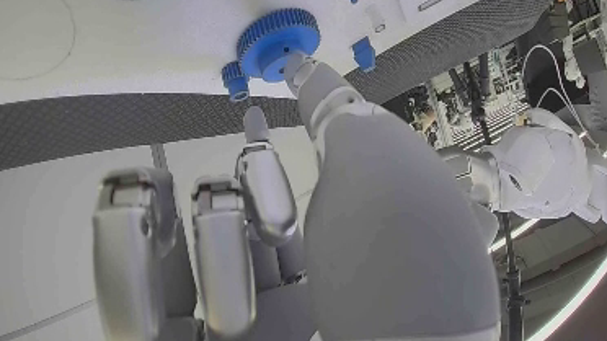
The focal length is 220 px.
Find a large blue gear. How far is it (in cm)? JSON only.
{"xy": [265, 46], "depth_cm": 13.9}
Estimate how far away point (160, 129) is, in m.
0.231
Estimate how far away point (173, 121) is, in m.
0.229
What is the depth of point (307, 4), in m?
0.136
